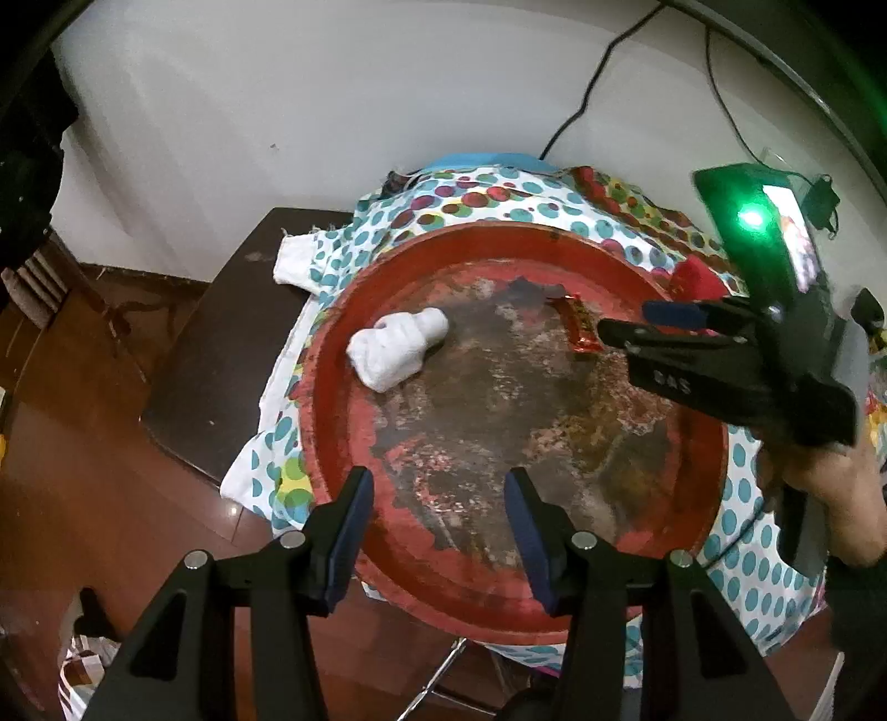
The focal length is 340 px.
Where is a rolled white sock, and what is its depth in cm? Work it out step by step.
Position in the image: (396, 344)
Edges: (383, 316), (417, 372)
Apparent size = sqrt((417 - 383)**2 + (372 - 316)**2) = 66 px
Actual size ~ 4.5 cm
Depth = focal length * actual size / apparent size = 340 * 4.5 / 66 = 23.2 cm
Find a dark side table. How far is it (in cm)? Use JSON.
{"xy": [221, 355], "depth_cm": 41.9}
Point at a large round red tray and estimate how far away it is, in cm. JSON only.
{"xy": [332, 344], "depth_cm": 22.6}
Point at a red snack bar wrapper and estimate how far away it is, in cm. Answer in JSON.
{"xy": [579, 327], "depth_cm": 25.3}
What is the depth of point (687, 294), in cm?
27.0
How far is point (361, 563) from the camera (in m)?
0.159
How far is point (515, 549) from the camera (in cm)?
19.9
